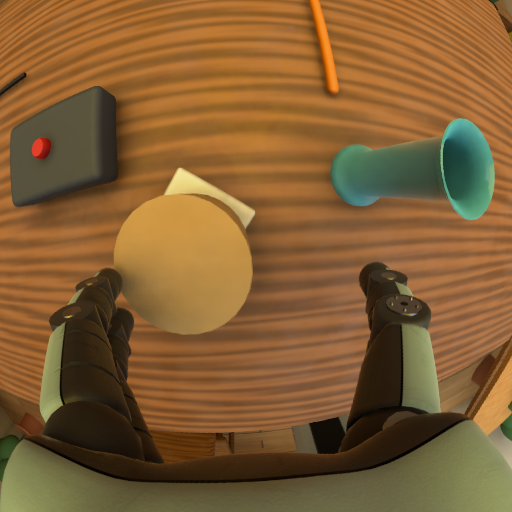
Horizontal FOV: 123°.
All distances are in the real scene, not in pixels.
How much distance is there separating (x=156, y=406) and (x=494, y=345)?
2.177ft

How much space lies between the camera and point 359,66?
17.6cm

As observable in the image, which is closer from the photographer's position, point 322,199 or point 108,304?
point 108,304

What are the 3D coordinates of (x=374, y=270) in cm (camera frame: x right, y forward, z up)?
(7.6, 14.0, -0.9)

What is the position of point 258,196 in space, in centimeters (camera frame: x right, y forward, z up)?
(0.2, 20.7, 5.3)

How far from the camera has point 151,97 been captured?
0.574ft

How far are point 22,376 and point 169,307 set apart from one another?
43.4cm

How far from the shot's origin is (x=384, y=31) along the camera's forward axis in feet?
0.528

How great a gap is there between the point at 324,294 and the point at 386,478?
22.3cm

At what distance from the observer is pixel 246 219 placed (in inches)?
8.11

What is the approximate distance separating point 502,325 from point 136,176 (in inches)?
26.66

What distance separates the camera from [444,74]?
175 millimetres

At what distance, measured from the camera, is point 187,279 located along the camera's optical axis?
0.154 metres

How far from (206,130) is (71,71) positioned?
192 millimetres

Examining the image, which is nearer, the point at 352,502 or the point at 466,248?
the point at 352,502

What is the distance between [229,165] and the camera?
19.8 centimetres

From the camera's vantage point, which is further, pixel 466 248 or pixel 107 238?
pixel 466 248

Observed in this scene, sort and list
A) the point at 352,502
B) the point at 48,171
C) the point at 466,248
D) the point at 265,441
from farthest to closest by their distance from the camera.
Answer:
the point at 265,441
the point at 466,248
the point at 48,171
the point at 352,502

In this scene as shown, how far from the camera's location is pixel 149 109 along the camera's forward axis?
17.8cm

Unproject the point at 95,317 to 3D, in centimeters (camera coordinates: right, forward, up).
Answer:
(-6.5, 8.0, -2.5)

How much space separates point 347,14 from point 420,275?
1.056ft

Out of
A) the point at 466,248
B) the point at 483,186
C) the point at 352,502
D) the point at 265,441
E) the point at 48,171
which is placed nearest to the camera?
the point at 352,502

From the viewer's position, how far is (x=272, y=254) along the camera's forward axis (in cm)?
22.2
